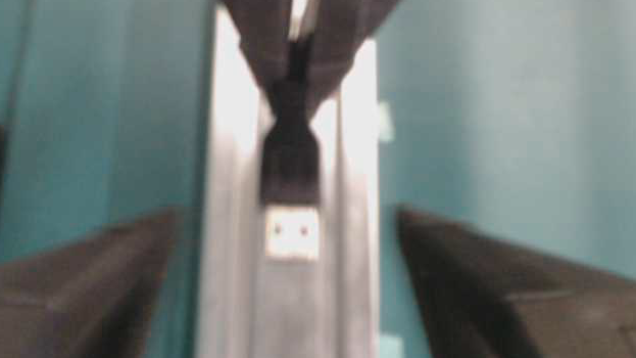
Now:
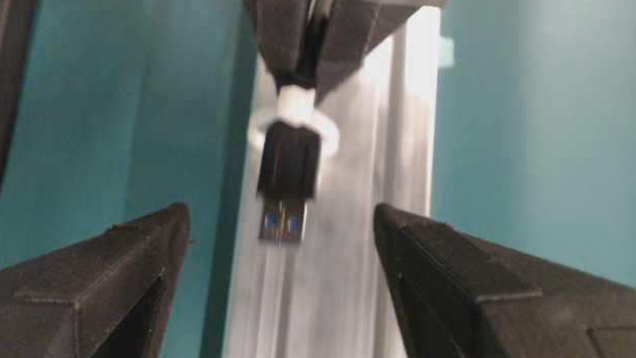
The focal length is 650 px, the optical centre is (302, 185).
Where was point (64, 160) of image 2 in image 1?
out of view
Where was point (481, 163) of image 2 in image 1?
out of view
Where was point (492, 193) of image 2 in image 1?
out of view
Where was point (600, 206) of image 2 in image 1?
out of view
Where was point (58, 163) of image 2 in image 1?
out of view
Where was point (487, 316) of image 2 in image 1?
on the gripper
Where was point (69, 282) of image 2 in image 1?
on the gripper
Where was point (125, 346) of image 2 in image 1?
on the gripper
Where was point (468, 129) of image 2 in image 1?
out of view
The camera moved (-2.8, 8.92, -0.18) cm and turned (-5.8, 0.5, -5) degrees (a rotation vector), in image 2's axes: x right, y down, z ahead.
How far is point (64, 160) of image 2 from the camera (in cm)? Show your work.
Same point in image 1: out of view, so can't triangulate
Depth ≈ 23.4 cm
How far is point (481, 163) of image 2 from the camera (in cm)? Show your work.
Same point in image 1: out of view, so can't triangulate
Depth ≈ 23.5 cm
